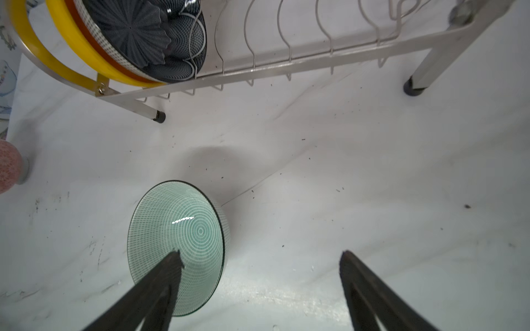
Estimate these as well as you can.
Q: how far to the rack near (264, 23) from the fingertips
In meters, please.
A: 0.251 meters.
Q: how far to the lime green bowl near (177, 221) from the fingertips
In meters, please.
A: 0.162 meters.
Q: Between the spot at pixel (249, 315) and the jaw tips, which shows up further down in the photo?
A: The spot at pixel (249, 315).
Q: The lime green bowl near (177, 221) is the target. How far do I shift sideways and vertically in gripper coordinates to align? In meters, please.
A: Left: 0.095 meters; down: 0.078 meters.
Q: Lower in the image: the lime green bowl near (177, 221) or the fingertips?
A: The fingertips.
